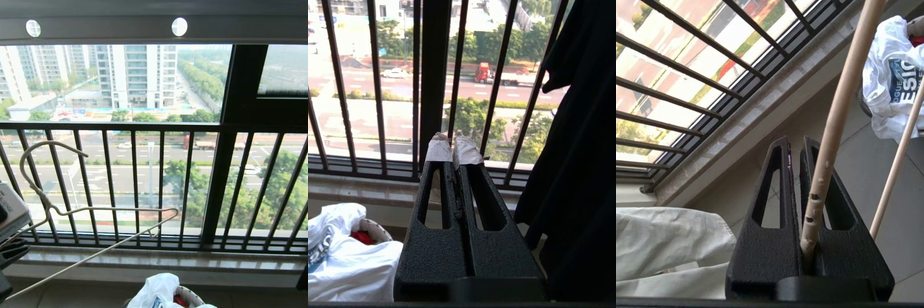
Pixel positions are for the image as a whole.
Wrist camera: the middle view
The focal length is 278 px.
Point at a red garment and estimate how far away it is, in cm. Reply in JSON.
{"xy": [362, 236], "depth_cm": 95.7}
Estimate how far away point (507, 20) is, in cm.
76.0
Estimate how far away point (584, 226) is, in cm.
46.9
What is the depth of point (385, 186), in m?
1.221
